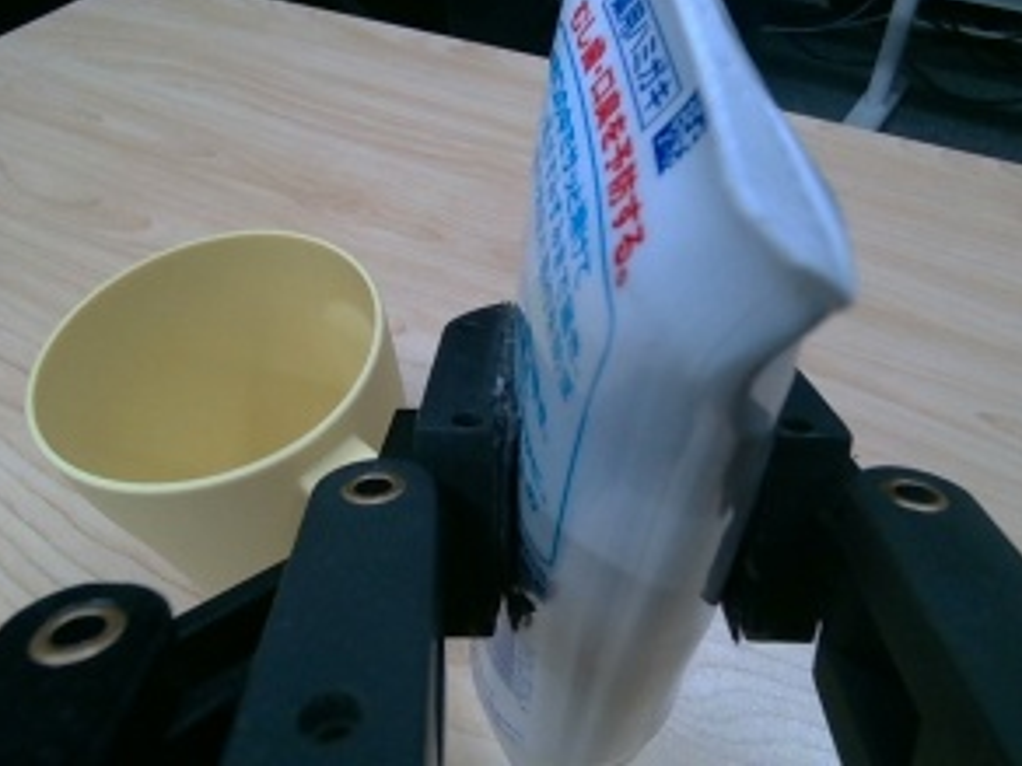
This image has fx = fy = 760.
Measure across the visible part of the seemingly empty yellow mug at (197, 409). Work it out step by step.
True size ≈ 8.7 cm
Edges: (106, 516), (336, 248)
Size in the image = sqrt((336 - 106)^2 + (516 - 248)^2) = 353 px
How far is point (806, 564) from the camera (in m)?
0.081
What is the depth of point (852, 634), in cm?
7.3
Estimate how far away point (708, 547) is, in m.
0.075
